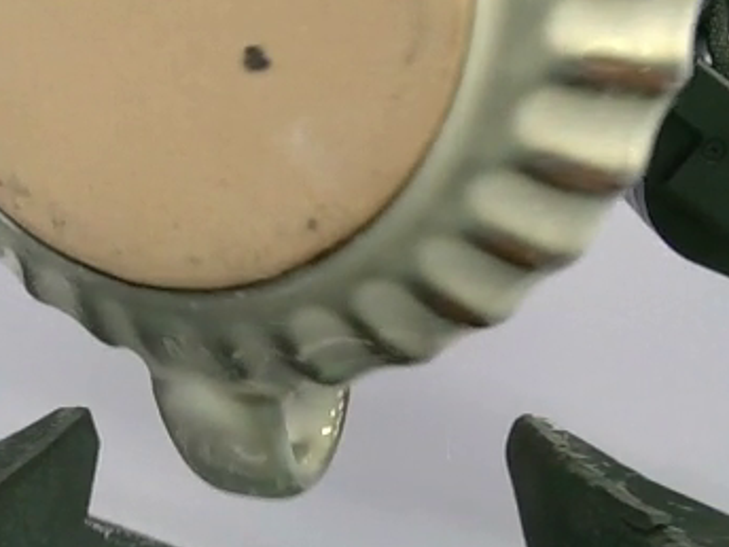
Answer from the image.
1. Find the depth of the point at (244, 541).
0.742 meters
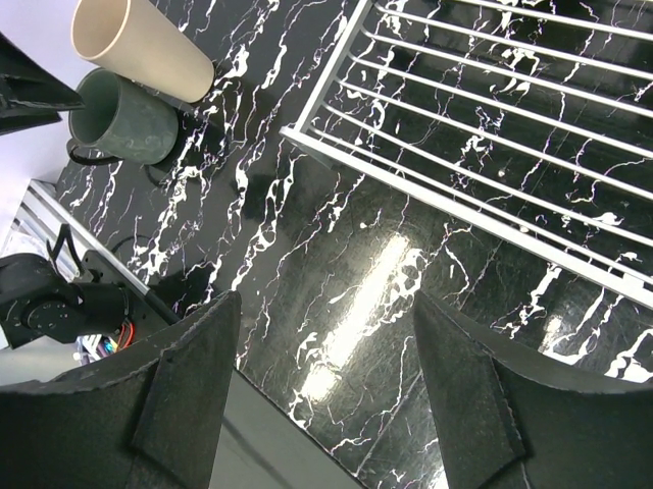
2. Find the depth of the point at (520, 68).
0.326 meters
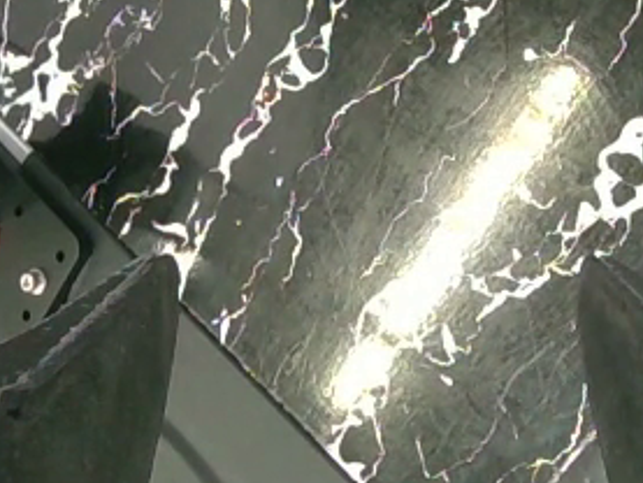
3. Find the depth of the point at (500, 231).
0.378 meters
